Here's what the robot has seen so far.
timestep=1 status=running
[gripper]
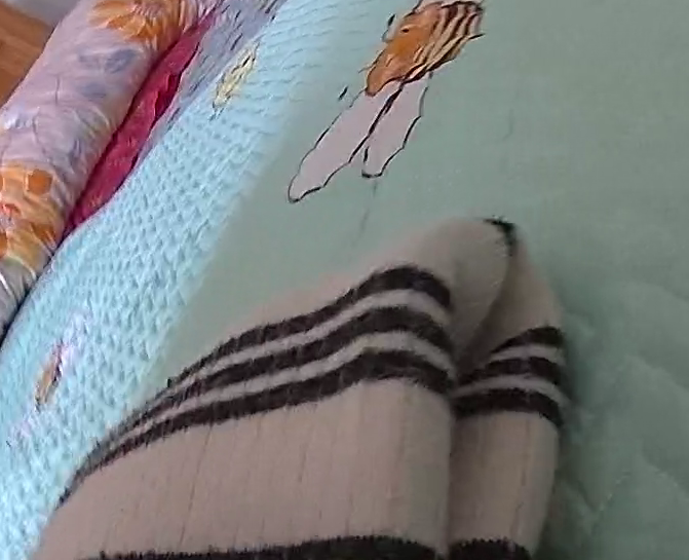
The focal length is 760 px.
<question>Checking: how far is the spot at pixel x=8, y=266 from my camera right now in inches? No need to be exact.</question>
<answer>43 inches</answer>
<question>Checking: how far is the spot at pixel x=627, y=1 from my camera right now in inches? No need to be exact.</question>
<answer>9 inches</answer>
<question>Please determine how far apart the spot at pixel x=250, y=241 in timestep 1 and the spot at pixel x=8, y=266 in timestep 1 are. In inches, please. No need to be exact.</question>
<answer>32 inches</answer>
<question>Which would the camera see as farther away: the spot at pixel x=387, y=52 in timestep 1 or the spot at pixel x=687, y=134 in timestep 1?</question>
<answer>the spot at pixel x=387, y=52 in timestep 1</answer>
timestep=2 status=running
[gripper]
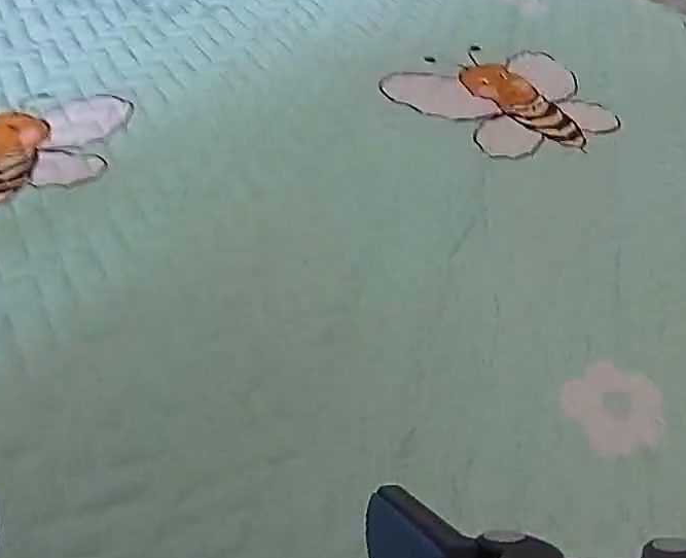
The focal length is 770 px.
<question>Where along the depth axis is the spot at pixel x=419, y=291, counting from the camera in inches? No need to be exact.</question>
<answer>13 inches</answer>
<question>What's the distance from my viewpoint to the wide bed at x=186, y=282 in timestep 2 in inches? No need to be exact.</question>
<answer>12 inches</answer>
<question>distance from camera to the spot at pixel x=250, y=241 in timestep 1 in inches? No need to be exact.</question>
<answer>16 inches</answer>
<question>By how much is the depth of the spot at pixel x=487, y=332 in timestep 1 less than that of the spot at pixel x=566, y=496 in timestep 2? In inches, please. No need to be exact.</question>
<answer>4 inches</answer>
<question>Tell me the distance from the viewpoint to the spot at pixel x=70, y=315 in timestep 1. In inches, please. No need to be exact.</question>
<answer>34 inches</answer>
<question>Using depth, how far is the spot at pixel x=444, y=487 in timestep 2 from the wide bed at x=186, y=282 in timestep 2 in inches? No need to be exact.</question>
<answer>5 inches</answer>
